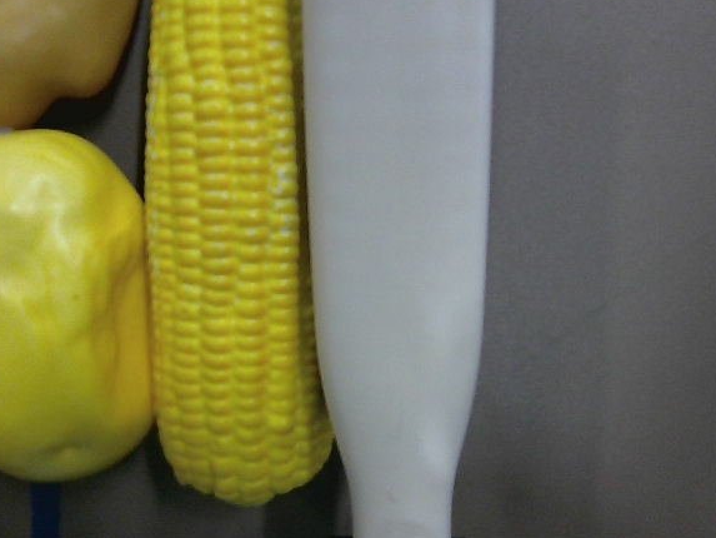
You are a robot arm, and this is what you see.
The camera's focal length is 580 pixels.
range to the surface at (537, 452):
20.6 cm
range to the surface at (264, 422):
14.3 cm
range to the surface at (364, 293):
11.6 cm
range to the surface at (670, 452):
21.0 cm
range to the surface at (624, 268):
19.3 cm
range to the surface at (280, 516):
19.9 cm
